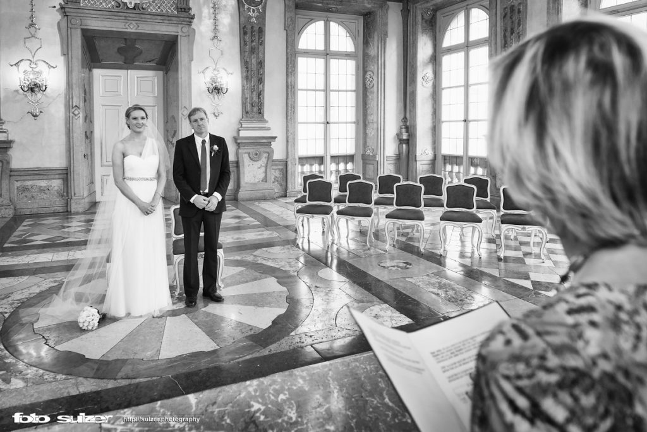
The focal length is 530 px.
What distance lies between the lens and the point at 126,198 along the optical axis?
13.4 ft

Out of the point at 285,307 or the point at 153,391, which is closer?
the point at 153,391

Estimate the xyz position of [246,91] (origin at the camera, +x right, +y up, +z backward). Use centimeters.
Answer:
(-164, 265, -1113)

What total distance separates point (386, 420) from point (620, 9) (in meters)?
9.38

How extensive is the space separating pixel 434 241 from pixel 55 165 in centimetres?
709

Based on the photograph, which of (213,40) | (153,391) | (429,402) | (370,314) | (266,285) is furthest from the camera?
(213,40)

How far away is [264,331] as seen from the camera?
12.4 ft

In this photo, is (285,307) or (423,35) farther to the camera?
(423,35)

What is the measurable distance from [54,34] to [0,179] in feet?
9.09

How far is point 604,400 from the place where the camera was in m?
0.53

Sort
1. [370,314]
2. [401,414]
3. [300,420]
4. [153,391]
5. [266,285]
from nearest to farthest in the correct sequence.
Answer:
1. [401,414]
2. [300,420]
3. [153,391]
4. [370,314]
5. [266,285]

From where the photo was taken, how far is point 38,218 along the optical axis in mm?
9078

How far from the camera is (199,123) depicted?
421 centimetres

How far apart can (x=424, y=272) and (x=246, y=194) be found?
646 cm

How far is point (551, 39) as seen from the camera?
621mm

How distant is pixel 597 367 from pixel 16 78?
10.7 metres

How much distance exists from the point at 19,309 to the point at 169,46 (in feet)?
26.0

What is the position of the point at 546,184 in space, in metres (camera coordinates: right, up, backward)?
(0.26, 0.04, -0.61)

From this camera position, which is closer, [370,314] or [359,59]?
[370,314]

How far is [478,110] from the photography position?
452 inches

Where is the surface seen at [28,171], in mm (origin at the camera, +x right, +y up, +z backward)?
(-5352, 807, -9516)

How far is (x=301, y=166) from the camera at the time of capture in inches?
496

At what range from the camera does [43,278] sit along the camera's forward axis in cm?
521
